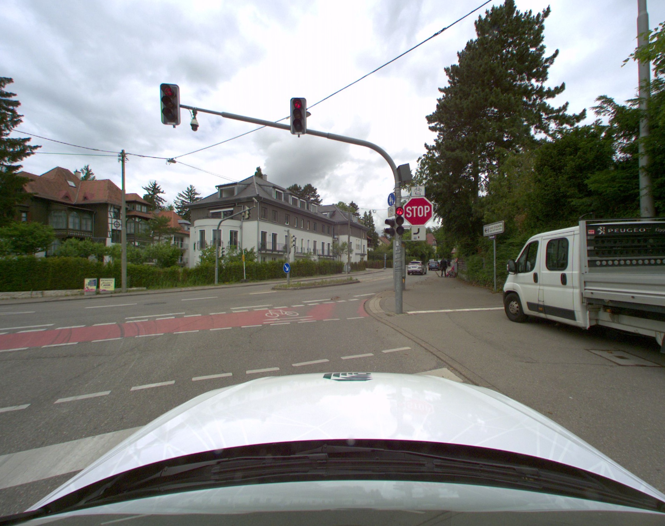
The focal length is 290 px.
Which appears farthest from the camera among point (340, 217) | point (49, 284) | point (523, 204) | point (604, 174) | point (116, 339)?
point (340, 217)

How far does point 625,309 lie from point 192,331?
8.19 m

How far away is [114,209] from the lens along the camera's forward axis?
145 ft

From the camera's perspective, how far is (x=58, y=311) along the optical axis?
11222mm

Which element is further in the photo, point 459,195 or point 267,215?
point 267,215

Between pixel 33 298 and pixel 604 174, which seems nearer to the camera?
pixel 604 174

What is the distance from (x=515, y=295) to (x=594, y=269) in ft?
7.15

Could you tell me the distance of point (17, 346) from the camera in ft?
19.2

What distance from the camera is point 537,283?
620 centimetres

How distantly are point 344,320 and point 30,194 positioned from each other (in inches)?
1998

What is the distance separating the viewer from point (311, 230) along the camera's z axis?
156ft

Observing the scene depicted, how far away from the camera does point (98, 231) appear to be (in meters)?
43.0

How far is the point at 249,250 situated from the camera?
3650 centimetres

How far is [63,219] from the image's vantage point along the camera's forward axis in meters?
40.4

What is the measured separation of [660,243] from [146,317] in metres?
12.0

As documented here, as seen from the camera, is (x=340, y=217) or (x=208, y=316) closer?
(x=208, y=316)

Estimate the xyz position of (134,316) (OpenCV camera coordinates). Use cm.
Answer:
(-605, 161, 918)

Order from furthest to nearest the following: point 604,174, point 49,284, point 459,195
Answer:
point 49,284, point 459,195, point 604,174

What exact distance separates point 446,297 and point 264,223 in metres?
29.4

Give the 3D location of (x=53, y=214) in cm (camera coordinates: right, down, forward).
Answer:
(-3781, -646, 4098)

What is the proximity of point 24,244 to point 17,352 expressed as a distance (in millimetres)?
29184

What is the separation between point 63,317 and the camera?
9.54 metres

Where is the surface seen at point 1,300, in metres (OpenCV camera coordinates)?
(-20.21, 2.27, 18.62)
